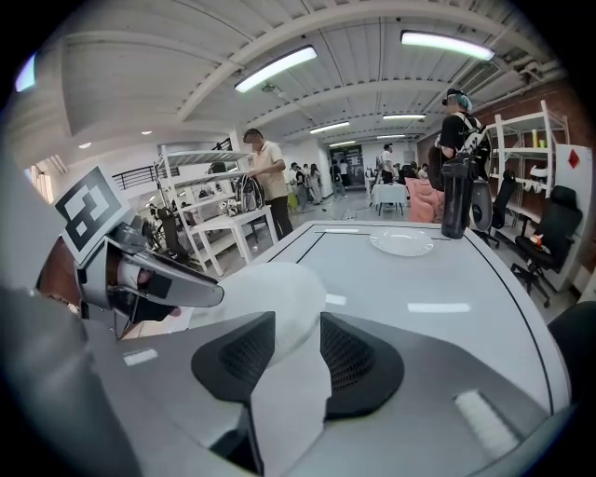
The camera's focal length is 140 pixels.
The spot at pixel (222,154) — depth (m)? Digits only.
2.254
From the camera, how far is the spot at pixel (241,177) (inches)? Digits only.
53.9
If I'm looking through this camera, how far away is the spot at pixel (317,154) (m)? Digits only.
4.916
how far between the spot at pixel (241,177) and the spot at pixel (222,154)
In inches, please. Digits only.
62.6
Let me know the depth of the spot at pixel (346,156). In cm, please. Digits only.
539.5
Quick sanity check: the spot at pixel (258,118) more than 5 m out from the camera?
Nope.
